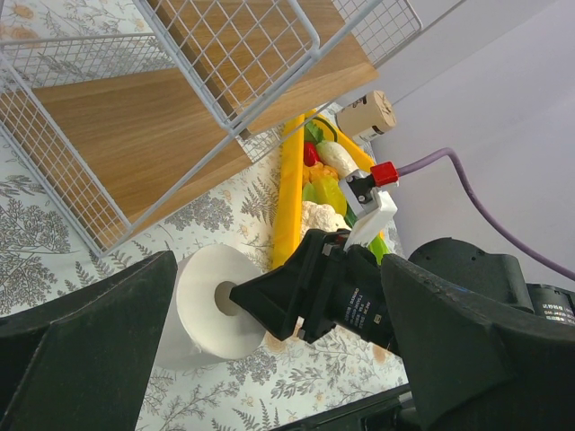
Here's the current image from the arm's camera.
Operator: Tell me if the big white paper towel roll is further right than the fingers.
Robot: No.
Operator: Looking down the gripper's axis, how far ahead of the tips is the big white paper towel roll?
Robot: 40 mm.
